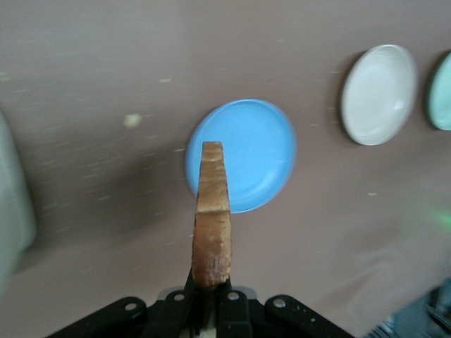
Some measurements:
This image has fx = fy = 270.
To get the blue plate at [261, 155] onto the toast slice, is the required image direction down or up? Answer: down
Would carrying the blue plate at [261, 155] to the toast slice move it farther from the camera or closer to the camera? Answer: closer
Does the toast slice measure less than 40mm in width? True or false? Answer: true
